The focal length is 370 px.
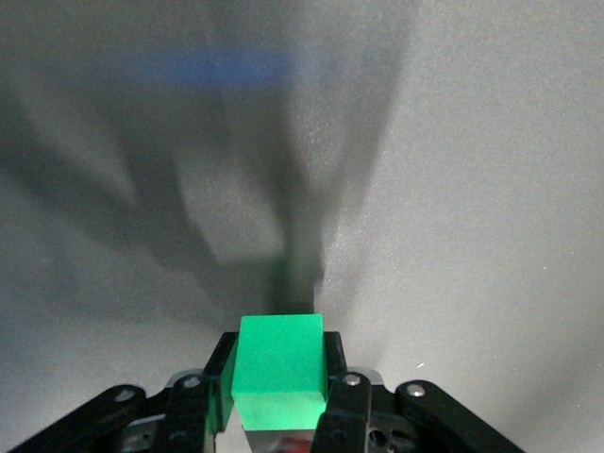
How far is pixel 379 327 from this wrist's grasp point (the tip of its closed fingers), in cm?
5.7

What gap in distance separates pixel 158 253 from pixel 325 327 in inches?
3.49

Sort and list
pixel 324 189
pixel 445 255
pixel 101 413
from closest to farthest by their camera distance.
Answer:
1. pixel 101 413
2. pixel 324 189
3. pixel 445 255

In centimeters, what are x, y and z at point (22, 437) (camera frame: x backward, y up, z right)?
(-22.8, -13.0, -17.7)

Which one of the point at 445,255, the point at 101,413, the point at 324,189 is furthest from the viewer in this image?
the point at 445,255

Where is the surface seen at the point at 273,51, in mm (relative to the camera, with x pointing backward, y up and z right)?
(-104, 51, -9)

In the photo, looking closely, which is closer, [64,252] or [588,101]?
[588,101]

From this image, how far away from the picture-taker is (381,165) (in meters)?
0.130

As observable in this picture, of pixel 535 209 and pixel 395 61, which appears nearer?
pixel 395 61

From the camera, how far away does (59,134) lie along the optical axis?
0.375 feet

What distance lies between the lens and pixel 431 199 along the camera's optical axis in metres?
0.141

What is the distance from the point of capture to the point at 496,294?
181 mm

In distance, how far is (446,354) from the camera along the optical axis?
211mm

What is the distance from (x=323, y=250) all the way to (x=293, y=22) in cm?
8.5

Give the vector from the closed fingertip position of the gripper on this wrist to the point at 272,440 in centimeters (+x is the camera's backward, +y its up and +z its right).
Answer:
(-4.9, -6.1, -0.9)

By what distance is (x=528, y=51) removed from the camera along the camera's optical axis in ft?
0.358

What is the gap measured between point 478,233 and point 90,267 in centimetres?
16.2

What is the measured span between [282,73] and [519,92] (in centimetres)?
7.6

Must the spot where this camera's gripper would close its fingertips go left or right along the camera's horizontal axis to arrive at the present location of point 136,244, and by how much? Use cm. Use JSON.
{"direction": "left", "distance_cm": 5.6}

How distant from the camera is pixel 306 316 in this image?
15.1 cm

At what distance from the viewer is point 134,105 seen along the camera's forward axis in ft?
0.363

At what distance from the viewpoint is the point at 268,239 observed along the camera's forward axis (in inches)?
5.80

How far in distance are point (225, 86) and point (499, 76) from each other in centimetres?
8.5

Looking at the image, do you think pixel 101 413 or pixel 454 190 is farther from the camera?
pixel 454 190

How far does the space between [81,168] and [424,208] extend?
0.408ft

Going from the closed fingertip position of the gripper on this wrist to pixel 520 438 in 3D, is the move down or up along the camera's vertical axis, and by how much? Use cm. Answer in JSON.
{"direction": "down", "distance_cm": 11.0}

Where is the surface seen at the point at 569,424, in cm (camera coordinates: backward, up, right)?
(-28.8, -15.3, 21.0)
